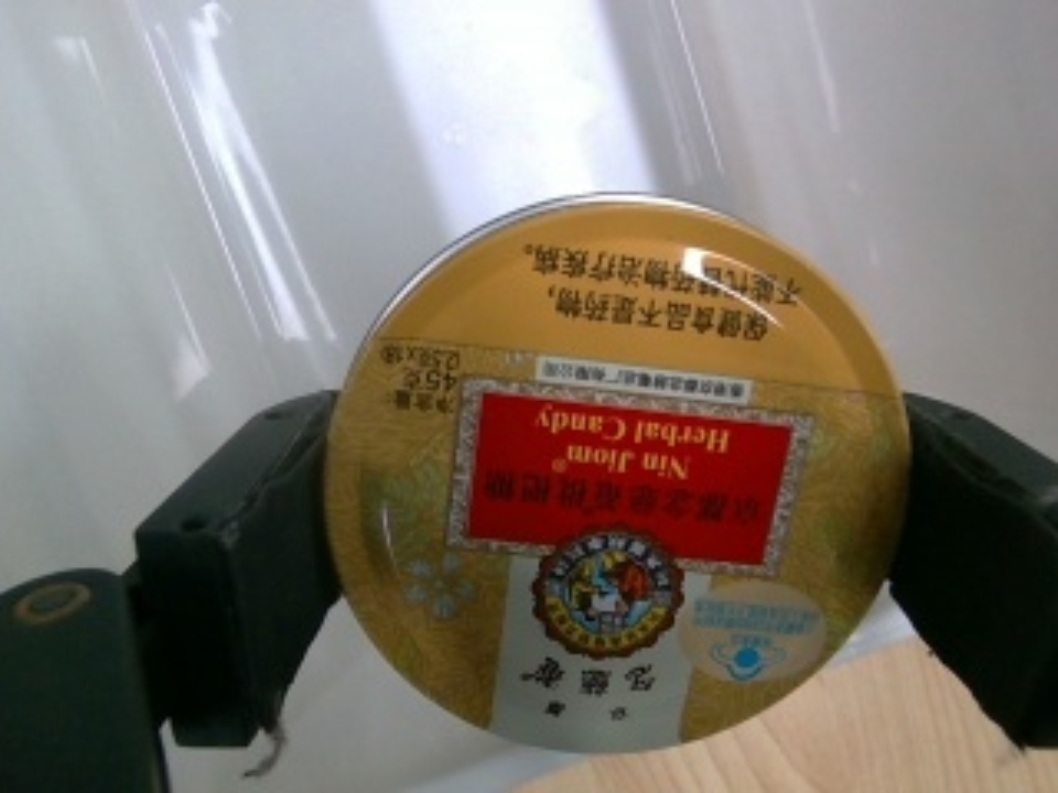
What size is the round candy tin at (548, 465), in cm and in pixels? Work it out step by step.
True size ≈ 6.7 cm
Endpoints: (333, 439), (900, 510)
Apparent size = √((900 - 333)² + (510 - 439)²) = 571 px
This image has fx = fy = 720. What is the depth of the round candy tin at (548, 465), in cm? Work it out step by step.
Distance = focal length · true size / apparent size = 720 · 6.7 / 571 = 8.4 cm
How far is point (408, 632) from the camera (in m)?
0.087
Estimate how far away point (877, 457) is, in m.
0.084
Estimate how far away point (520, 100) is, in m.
0.213
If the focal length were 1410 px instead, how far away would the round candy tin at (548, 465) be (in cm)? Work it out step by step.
Distance = focal length · true size / apparent size = 1410 · 6.7 / 571 = 16.5 cm
